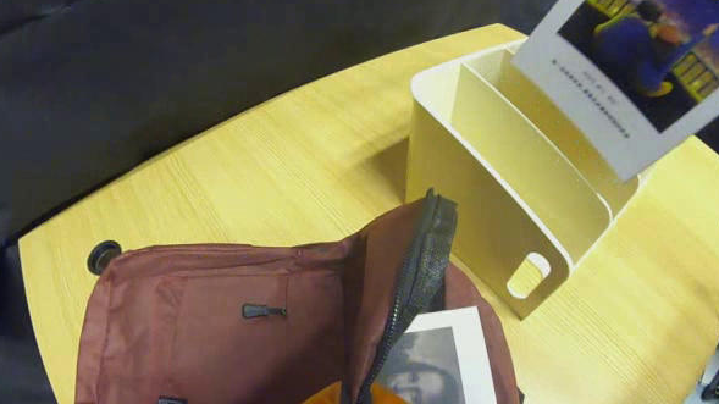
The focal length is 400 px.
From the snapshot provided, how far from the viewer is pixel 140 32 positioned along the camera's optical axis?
0.361 m

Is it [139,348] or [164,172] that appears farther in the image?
[164,172]

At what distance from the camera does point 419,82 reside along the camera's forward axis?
0.371 metres

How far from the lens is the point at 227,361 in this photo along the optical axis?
0.283 metres

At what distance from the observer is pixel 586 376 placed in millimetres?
343

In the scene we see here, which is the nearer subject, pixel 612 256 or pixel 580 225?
pixel 580 225

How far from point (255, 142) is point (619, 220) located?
1.845 feet

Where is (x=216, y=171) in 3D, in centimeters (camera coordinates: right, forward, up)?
(-20.4, 53.4, 5.3)

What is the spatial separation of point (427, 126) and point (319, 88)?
348 millimetres

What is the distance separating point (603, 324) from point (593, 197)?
18.7 cm

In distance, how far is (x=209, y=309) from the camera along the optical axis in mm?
305

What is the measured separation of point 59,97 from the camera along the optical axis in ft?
1.128

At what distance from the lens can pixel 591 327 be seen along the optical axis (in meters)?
0.382

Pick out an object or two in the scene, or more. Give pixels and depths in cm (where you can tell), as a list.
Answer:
- maroon schoolbag [198,350]: 28.3 cm
- shelf [502,166]
- wooden table [296,156]: 55.3 cm

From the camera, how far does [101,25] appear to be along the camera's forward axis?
0.318 meters

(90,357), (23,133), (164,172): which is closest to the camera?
(90,357)

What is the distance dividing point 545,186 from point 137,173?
0.558 m

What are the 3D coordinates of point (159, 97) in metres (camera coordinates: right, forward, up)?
(-0.262, 0.456, 0.164)
